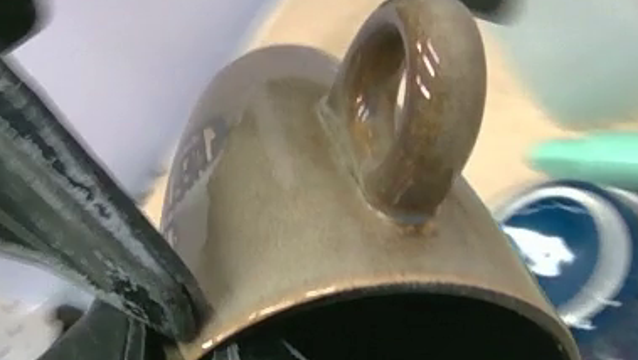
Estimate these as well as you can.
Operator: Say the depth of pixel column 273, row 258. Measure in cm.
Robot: 10.2 centimeters
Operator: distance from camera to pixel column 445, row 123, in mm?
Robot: 95 millimeters
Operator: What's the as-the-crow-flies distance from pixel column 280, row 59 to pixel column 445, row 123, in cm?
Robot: 5.8 centimeters
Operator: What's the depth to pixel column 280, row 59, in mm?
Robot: 145 millimeters
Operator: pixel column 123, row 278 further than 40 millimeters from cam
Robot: yes
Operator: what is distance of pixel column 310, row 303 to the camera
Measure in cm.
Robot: 9.5 centimeters
